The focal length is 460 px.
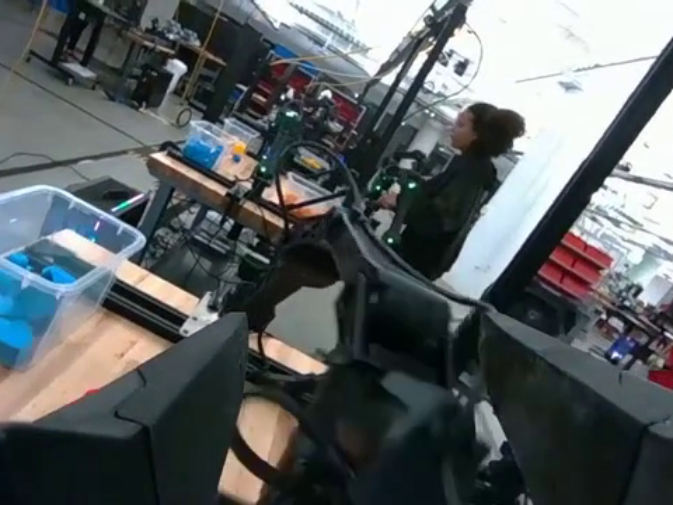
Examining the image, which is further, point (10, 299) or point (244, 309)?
point (244, 309)

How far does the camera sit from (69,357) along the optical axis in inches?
24.99

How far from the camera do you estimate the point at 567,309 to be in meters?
2.131

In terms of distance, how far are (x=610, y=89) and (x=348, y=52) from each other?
8.658 feet

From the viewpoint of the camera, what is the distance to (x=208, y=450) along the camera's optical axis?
8.0 cm

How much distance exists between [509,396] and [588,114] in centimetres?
526.4

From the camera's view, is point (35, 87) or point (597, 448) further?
point (35, 87)

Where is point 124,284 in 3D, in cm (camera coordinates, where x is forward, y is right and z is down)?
(83.3, -39.6, 5.9)

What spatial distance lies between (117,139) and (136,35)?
5.229 ft

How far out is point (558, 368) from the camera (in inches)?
3.02

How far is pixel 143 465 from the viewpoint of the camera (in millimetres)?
57

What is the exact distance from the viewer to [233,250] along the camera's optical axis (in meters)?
3.006

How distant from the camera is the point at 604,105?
14.717 ft

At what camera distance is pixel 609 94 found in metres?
4.469

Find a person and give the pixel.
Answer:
[457,183]

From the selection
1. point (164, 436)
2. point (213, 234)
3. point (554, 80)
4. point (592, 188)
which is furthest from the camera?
point (554, 80)

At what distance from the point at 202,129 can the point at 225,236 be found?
4.088 ft

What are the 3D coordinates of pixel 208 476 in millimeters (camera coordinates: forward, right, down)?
(80, -23, 40)
